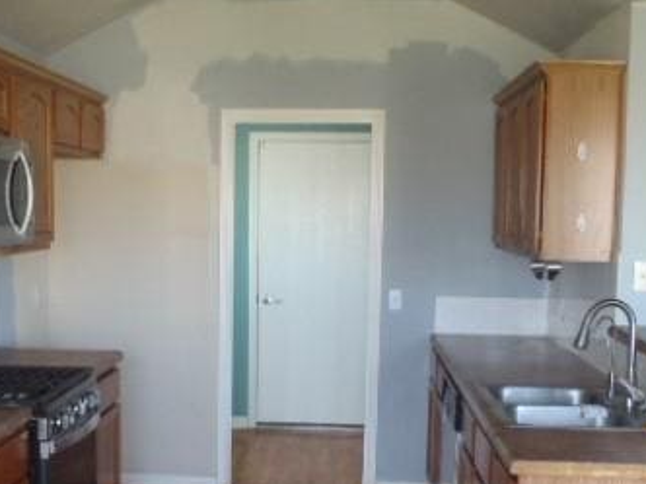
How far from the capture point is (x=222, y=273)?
497 cm

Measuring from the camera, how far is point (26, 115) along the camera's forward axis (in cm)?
372

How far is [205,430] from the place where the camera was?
503 centimetres

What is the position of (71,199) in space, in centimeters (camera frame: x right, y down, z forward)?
(-130, -22, 500)

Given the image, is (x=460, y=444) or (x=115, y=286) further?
(x=115, y=286)

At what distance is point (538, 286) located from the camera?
4.95 meters

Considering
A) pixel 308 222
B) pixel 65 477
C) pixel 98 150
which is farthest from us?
pixel 308 222

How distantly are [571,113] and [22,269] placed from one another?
2.62m

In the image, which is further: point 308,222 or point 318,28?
point 308,222

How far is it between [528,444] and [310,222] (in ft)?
13.2

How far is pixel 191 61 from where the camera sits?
4945 millimetres

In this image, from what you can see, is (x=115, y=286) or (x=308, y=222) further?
(x=308, y=222)

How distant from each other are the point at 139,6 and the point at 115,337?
1.67m

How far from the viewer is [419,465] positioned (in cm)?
505

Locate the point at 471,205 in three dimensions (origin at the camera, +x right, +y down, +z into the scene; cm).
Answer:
(75, -18, 497)

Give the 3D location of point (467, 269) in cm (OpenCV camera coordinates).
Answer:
(73, 14, 498)

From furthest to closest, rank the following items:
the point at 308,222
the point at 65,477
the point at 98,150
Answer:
the point at 308,222
the point at 98,150
the point at 65,477

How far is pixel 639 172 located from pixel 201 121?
2.23m

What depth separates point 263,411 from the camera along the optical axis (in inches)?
261

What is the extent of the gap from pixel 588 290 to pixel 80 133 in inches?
92.8

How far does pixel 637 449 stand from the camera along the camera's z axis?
2.62 metres

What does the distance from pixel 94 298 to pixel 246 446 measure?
167cm

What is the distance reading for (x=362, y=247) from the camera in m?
6.53
